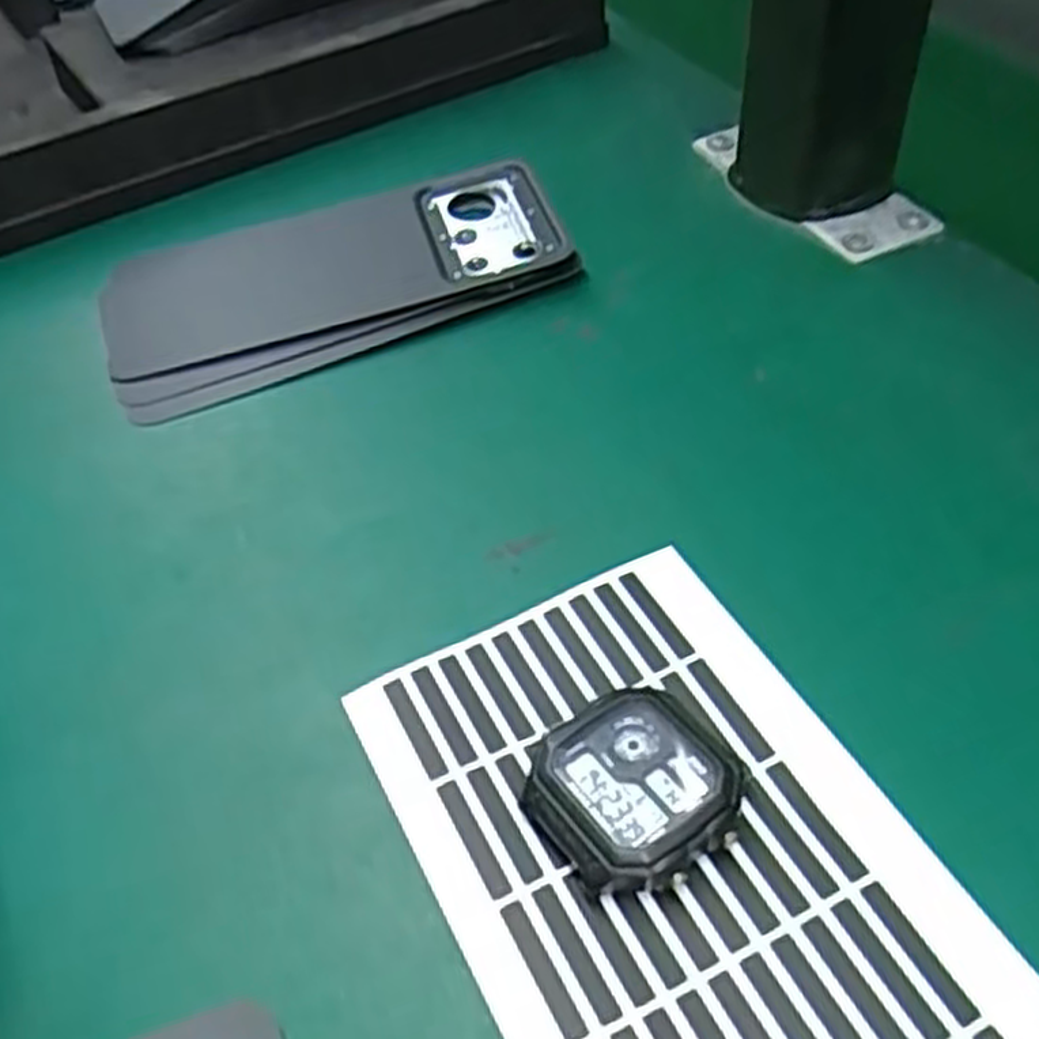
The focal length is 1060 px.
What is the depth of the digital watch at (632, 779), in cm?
22.7
